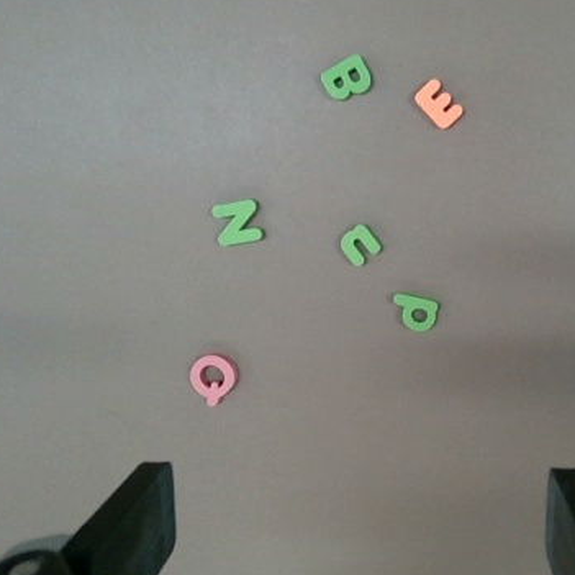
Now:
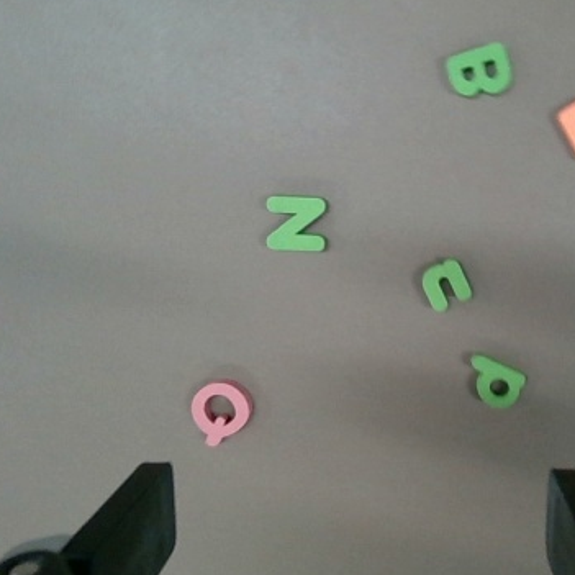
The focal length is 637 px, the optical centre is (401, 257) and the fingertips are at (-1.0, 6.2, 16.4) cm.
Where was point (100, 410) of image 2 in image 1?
[121, 396]
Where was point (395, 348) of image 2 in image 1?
[334, 301]
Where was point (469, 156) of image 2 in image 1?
[354, 143]
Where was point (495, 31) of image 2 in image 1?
[352, 45]
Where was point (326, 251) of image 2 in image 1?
[265, 238]
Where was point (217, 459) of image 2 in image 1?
[218, 416]
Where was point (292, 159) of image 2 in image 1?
[224, 175]
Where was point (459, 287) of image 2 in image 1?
[370, 244]
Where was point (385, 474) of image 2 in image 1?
[350, 402]
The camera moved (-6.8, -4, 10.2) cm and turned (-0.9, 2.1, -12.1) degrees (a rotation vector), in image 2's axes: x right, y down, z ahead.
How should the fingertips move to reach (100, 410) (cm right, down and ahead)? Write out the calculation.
Match in image 1: (121, 396)
Lens distortion: small
With the camera's turn undone = (121, 396) rotated by (0.9, -2.1, 12.1) degrees = (71, 323)
Disparity in y = 323 − 410 = -87 px
Pixels from centre = 323 − 257 = 66 px
Depth = (focal length × move down − pixels from centre × move ahead) ÷ disparity = (637 × (-4) − 66 × 10.2) ÷ (-87) = (-2548 − 673.2) ÷ (-87) = -3221.2 ÷ (-87) = 37.0 cm
Right of the camera ≈ -17.6 cm
Down from the camera ≈ 9.0 cm
Offset = (right, down, depth) − fingertips = (-17.6, 9.0, 37.0) − (-1.0, 6.2, 16.4) = (-16.6, 2.8, 20.6) cm
Between the fingers? no
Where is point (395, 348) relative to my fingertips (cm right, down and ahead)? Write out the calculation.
Match in image 1: (334, 301)
Lens distortion: small
With the camera's turn undone = (334, 301) rotated by (0.9, -2.1, 12.1) degrees = (304, 274)
Disparity in x = 304 − 395 = -91 px
Pixels from centre = 304 − 401 = -97 px
Depth = (focal length × move right − pixels from centre × move ahead) ÷ disparity = (637 × (-6.8) − (-97) × 10.2) ÷ (-91) = (-4331.6 − (-989.4)) ÷ (-91) = -3342.2 ÷ (-91) = 36.7 cm
Right of the camera = (x − centre x) × depth ÷ focal length = (395 − 401) × 36.7 ÷ 637 = -0.3 cm
Down from the camera = (y − centre y) × depth ÷ focal length = (348 − 257) × 36.7 ÷ 637 = 5.2 cm
Offset = (right, down, depth) − fingertips = (-0.3, 5.2, 36.7) − (-1.0, 6.2, 16.4) = (0.7, -1.0, 20.3) cm
Between the fingers? no
